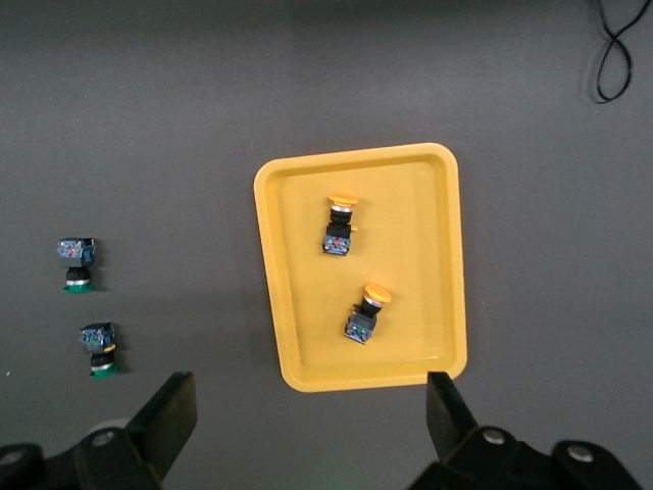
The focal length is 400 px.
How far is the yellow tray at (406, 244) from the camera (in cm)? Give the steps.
Actual span: about 33.3 cm
Edges: (352, 151), (377, 386)
Span in pixels = sqrt((377 - 352)^2 + (386 - 151)^2) = 236 px
Distance from the camera = focal length * actual span / span in pixels = 400 * 33.3 / 236 = 56.4 cm
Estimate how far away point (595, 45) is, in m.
0.491
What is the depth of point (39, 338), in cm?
61.7
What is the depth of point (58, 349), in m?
0.619
